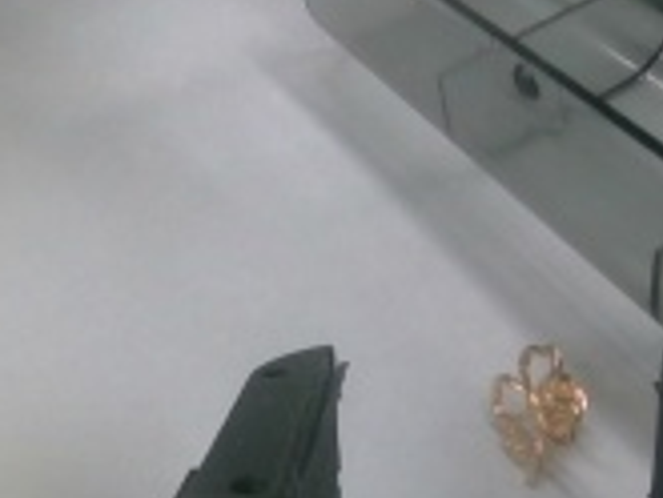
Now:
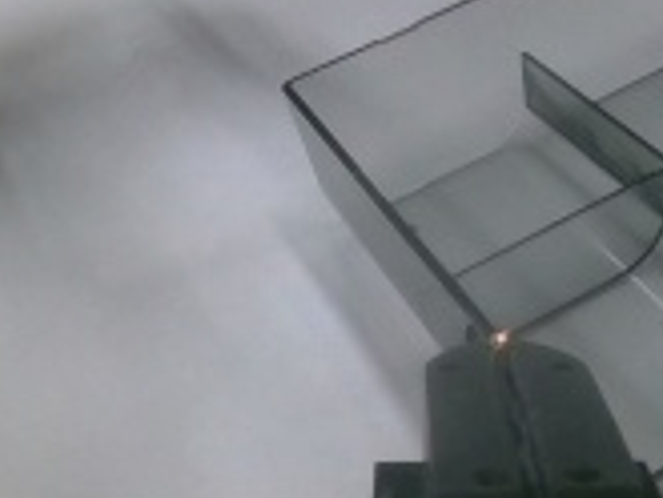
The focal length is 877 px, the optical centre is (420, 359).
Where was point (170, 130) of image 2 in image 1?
out of view
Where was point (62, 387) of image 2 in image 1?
[26, 226]
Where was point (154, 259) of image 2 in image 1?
[116, 97]
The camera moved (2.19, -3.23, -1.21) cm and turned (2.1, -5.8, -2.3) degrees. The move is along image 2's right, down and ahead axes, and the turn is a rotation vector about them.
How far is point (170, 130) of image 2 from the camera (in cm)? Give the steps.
Match in image 1: out of view, so can't triangulate
Depth by eye ≈ 28.2 cm
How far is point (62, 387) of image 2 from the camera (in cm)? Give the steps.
Match in image 1: (26, 226)
Lens distortion: small
With the camera's turn undone = (26, 226) rotated by (-2.1, 5.8, 2.3) degrees = (135, 250)
Shift in y = 250 − 387 = -137 px
Pixels from centre = 250 − 359 = -109 px
Depth = (focal length × move down − pixels from centre × move ahead) ÷ shift = (877 × (-3.23) − (-109) × (-1.21)) ÷ (-137) = (-2832.71 − 131.89) ÷ (-137) = -2964.6 ÷ (-137) = 21.6 cm
